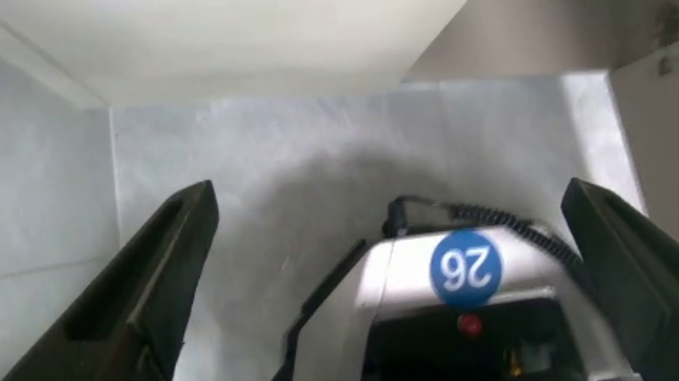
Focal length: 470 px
- camera-to-surface at [586, 298] distance: 60.1 cm
- deeper object, the surface at [127, 97] vs the surface at [272, 286]: The surface at [272, 286]
- the surface at [340, 127] → the surface at [302, 344] length: 39.6 cm
- which nearer the surface at [536, 263] or the surface at [302, 137]: The surface at [536, 263]
- the surface at [302, 344] camera range: 56.6 cm
- d(the surface at [536, 263], the surface at [127, 97]): 60.3 cm
- distance from camera to the surface at [340, 127]: 82.0 cm
